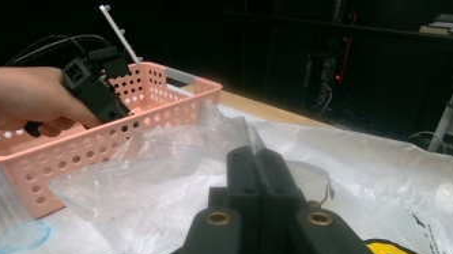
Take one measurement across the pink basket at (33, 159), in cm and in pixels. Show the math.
Real size ≈ 27.5 cm
Opposite edges: (6, 173), (220, 85)
Apparent size = √((220 - 6)² + (173 - 85)²) = 231 px
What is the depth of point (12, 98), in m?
0.30
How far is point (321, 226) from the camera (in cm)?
7.0
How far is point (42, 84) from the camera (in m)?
0.32
